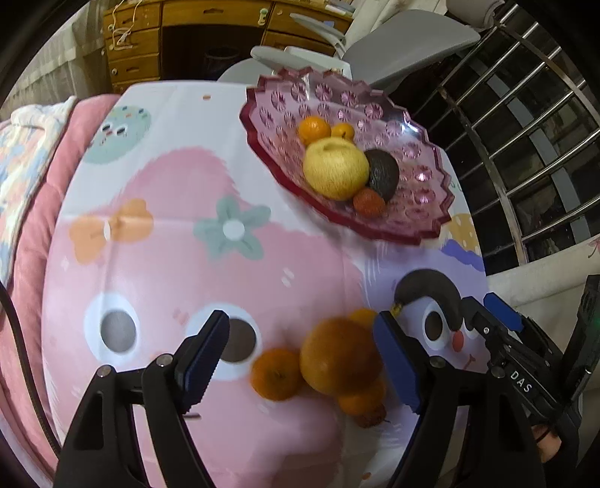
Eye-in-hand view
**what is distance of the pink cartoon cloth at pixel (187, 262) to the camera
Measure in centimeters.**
approx. 19.2 centimeters

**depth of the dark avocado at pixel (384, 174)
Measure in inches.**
approx. 9.0 inches

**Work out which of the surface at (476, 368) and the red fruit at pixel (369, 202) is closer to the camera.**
the red fruit at pixel (369, 202)

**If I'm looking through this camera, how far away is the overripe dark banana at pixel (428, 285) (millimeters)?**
approx. 237 millimeters

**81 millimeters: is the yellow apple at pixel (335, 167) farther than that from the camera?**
yes

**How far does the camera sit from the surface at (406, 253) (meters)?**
approx. 0.272 meters

